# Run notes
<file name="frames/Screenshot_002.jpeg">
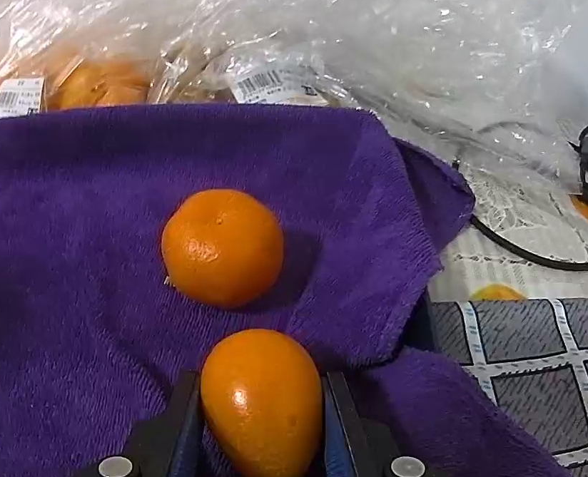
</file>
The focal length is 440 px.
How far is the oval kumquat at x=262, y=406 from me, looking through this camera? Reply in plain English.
Roughly 9.5 cm from the viewpoint.
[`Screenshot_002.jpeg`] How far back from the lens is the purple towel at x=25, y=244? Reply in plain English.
That's 17.5 cm.
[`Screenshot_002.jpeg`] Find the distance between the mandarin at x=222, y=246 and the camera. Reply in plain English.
Estimated at 13.7 cm.
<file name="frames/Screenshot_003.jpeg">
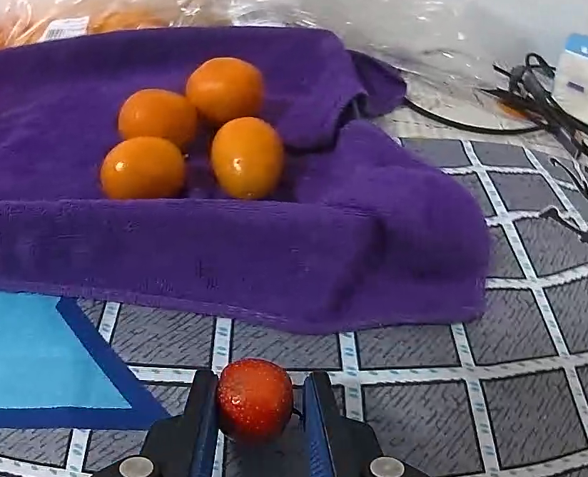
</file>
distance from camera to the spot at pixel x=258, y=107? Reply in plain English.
22.5 cm or so.
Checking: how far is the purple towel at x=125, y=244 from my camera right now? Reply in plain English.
It's 14.1 cm away.
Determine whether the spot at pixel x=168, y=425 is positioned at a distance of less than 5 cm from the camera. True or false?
false
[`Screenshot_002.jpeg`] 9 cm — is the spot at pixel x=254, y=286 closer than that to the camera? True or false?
false
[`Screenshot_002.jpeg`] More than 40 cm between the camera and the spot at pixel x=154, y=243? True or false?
false
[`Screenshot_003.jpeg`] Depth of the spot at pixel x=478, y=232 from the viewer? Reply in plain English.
Maybe 15.5 cm.
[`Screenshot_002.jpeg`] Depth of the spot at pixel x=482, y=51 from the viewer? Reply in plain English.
I'd estimate 25.4 cm.
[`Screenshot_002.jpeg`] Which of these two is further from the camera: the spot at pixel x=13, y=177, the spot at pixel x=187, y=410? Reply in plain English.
The spot at pixel x=13, y=177 lies farther out.
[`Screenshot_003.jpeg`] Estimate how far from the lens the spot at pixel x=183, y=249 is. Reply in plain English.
I'd estimate 14.1 cm.
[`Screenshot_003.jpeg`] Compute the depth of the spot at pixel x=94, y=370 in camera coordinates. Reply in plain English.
Its depth is about 13.1 cm.
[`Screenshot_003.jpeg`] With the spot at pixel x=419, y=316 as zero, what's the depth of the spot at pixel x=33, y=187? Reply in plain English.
About 4.1 cm further away.
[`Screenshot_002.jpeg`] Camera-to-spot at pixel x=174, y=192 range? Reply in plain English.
Roughly 20.1 cm from the viewpoint.
